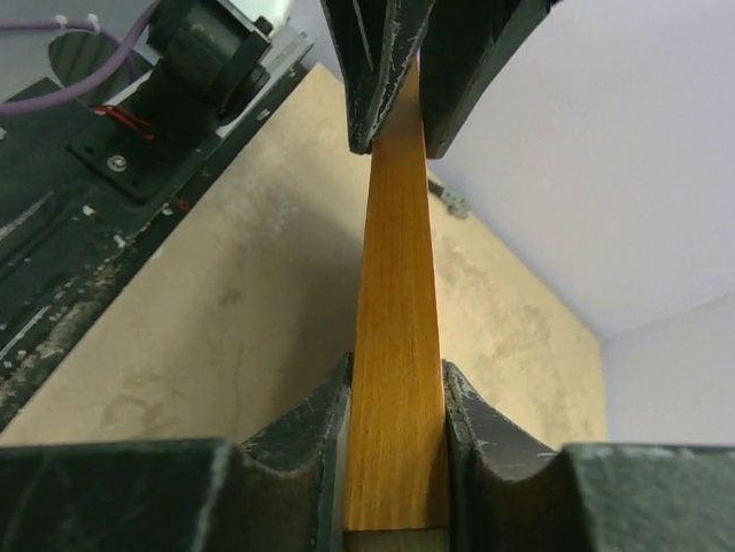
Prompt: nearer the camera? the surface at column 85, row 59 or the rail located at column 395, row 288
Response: rail located at column 395, row 288

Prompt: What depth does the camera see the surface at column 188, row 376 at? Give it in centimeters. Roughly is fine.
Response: 39

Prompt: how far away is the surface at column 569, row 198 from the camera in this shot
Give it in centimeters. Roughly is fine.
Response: 75

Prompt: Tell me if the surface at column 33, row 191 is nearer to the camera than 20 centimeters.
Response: No.

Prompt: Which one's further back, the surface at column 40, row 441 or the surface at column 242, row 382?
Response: surface at column 242, row 382

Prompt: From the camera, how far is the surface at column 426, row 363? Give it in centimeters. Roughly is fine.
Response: 11

